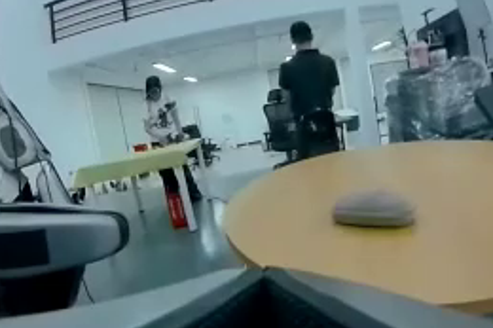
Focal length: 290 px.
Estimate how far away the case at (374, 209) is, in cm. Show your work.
Physical size ≈ 15.5 cm
Opposite edges: (332, 209), (414, 209)
Size in the image = 414 − 332 = 82 px
Distance = focal length × physical size ÷ size in the image = 290 × 15.5 ÷ 82 = 54.8 cm
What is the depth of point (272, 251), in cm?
48.6
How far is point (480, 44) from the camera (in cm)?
224.5
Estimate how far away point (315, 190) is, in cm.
77.6
